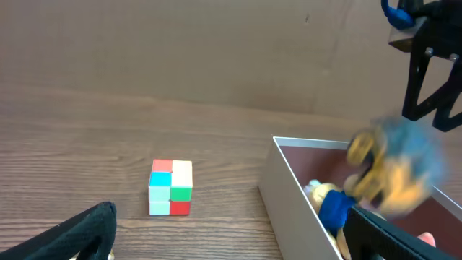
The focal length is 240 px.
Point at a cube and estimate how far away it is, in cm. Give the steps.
Pixel: (170, 178)
Edge pixels: (170, 160), (170, 214)
Apparent size = 214 - 160 = 54 px
Actual size: about 6.7 cm
Distance from the camera = focal length * actual size / apparent size = 240 * 6.7 / 54 = 29.8 cm
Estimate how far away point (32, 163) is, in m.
0.33
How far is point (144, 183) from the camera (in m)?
0.34
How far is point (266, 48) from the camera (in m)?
0.57
